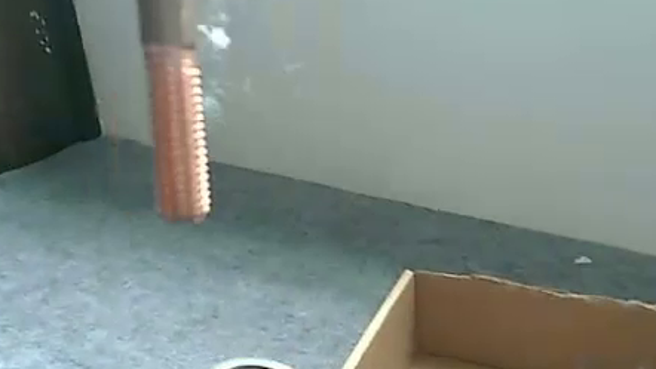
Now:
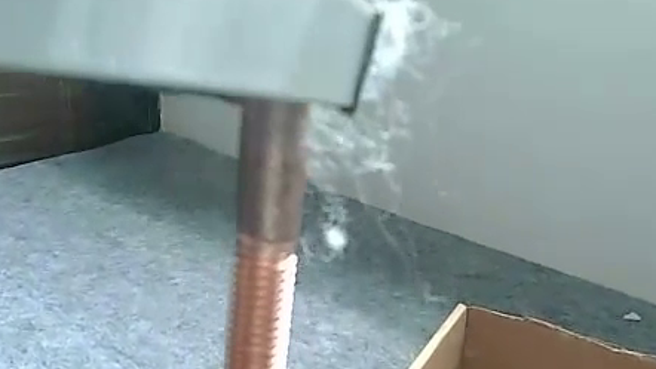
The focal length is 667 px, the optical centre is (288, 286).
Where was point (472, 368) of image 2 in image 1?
[427, 333]
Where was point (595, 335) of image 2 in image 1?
[543, 283]
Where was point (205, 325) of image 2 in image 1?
[161, 324]
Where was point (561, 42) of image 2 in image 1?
out of view
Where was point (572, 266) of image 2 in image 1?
[520, 218]
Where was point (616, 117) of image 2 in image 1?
[543, 66]
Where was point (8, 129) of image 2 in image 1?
out of view
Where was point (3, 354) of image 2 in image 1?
out of view
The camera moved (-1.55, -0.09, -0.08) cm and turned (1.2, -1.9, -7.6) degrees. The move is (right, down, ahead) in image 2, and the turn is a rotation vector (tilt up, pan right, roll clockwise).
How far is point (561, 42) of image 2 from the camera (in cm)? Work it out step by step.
Same point in image 1: out of view, so can't triangulate
Estimated depth ≈ 44.0 cm
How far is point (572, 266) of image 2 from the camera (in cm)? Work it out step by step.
Same point in image 1: (520, 218)
Lens distortion: small
Corrected for the turn = (520, 218) rotated by (-1.2, 1.9, 7.6) degrees = (551, 264)
Shift in x = 551 − 572 = -21 px
Pixels from centre = 551 − 288 = 263 px
Depth = (focal length × move right − pixels from centre × move ahead) ÷ shift = (667 × (-1.55) − 263 × (-0.08)) ÷ (-21) = (-1033.85 − (-21.04)) ÷ (-21) = -1012.81 ÷ (-21) = 48.2 cm
